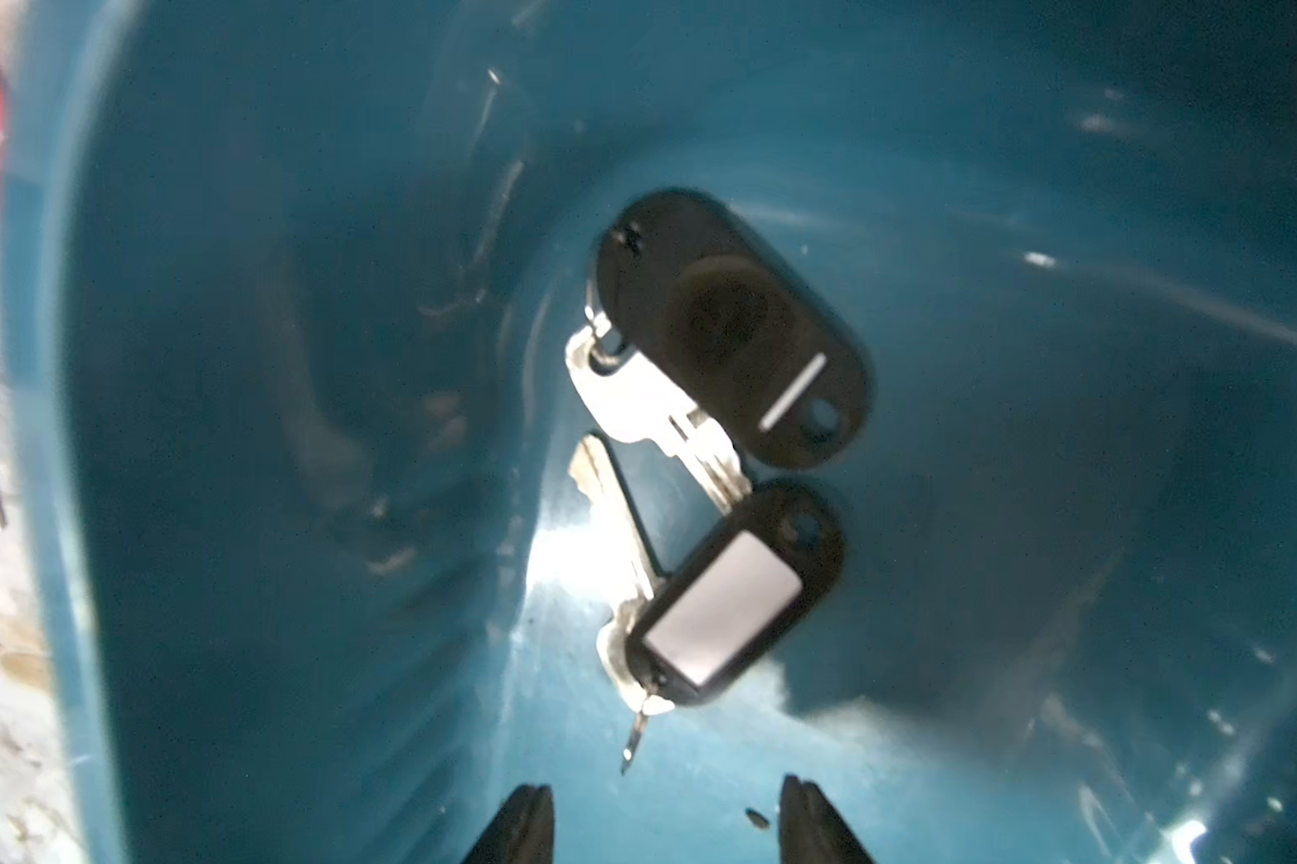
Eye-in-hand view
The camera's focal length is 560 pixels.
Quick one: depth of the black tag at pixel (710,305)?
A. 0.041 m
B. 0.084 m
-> B
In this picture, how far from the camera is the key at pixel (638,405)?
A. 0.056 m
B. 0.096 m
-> B
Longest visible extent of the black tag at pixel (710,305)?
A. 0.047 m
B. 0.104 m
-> A
